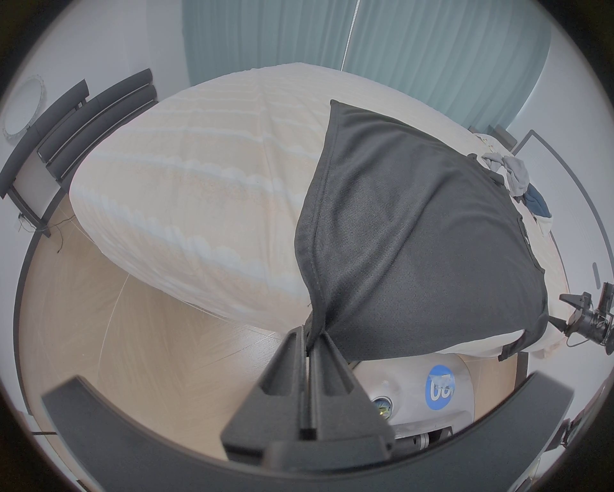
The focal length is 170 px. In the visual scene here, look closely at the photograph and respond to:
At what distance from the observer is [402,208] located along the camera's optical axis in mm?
157

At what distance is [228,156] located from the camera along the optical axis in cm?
15.9

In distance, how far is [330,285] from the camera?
0.388 ft

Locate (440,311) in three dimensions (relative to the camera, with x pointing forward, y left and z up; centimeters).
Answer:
(12.0, -12.3, -6.0)

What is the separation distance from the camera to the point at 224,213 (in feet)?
0.42

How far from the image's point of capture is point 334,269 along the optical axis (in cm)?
12.3

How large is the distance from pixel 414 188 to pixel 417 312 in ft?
0.46

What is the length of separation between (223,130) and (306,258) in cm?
21.3

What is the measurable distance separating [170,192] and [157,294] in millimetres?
535

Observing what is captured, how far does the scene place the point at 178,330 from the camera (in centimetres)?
40.6

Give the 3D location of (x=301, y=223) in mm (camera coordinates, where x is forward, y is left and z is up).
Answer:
(135, 4, 18)

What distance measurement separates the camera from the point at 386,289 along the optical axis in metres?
0.12

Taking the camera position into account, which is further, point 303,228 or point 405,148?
point 405,148

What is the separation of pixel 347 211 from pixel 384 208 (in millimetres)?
42

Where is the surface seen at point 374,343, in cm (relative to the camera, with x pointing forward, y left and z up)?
(11.5, -5.5, -7.8)

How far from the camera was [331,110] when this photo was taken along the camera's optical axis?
0.26m

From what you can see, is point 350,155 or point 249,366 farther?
point 249,366

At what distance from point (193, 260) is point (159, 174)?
11.5 centimetres

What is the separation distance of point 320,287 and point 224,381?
511mm

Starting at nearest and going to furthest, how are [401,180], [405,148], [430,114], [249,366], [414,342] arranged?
[414,342] → [401,180] → [405,148] → [249,366] → [430,114]

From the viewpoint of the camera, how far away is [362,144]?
0.20 metres

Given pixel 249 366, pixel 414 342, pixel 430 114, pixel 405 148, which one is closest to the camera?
pixel 414 342

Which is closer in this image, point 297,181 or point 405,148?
point 297,181
